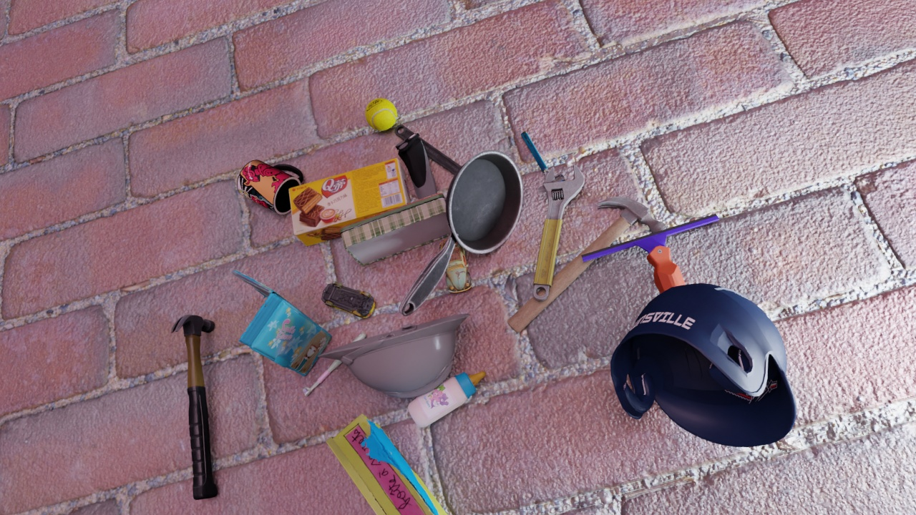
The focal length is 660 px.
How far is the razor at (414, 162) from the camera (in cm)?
130.2
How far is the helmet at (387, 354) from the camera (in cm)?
112.0
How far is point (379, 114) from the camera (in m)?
1.330
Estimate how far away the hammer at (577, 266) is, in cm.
118.9
